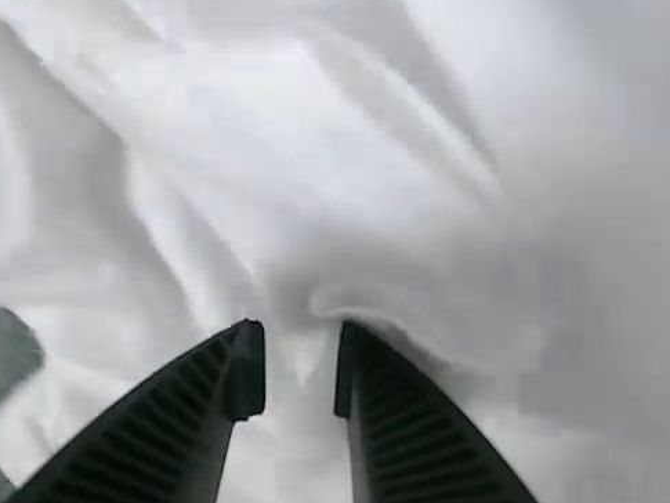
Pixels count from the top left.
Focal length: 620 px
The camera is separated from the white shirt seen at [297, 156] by 109mm.
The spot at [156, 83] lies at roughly 108mm from the camera.
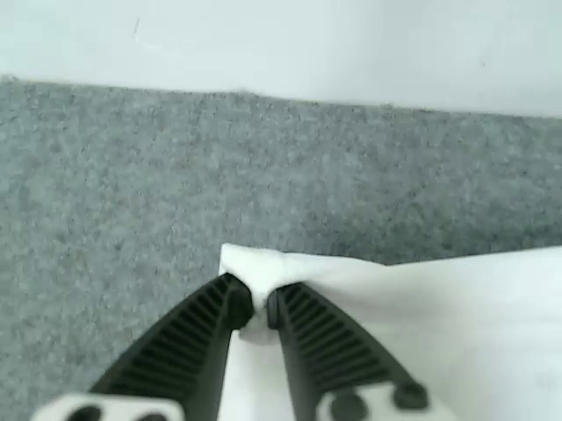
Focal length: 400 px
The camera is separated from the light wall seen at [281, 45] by 263mm.
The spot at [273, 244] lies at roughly 244mm from the camera.
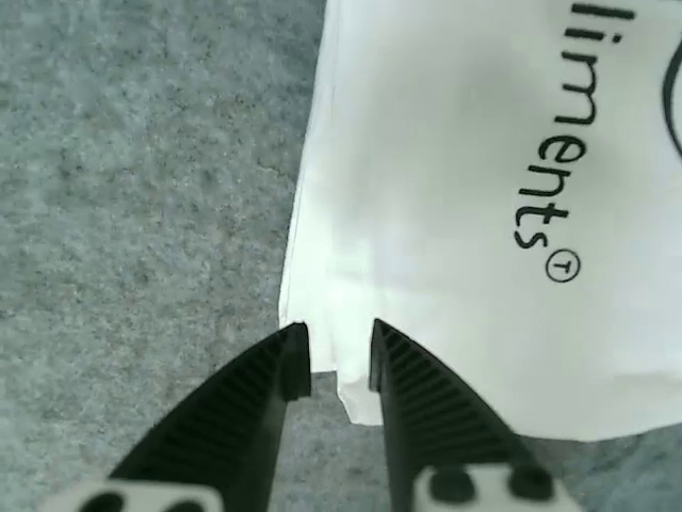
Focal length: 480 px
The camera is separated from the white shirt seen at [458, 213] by 164mm.
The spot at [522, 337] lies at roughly 174mm from the camera.
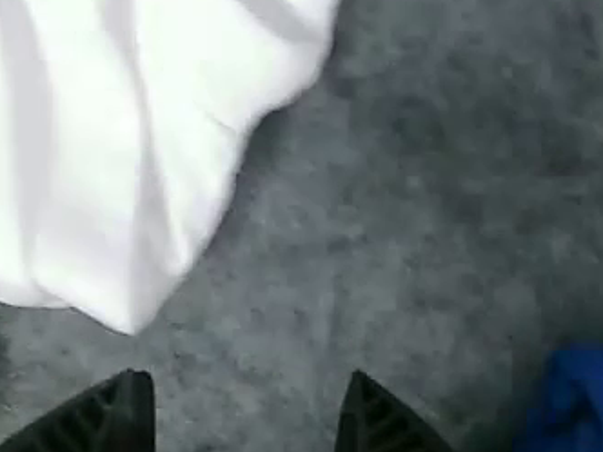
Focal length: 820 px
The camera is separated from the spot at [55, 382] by 195mm.
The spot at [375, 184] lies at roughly 196mm from the camera.
